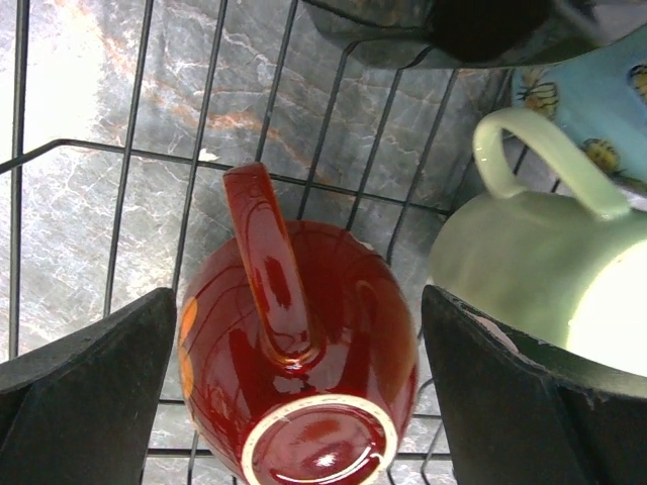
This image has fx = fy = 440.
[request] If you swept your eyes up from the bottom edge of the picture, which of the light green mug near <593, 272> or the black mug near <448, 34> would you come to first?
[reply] The light green mug
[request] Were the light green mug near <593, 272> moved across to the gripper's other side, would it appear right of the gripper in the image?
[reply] No
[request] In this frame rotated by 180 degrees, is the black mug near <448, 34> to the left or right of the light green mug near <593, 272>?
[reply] Right
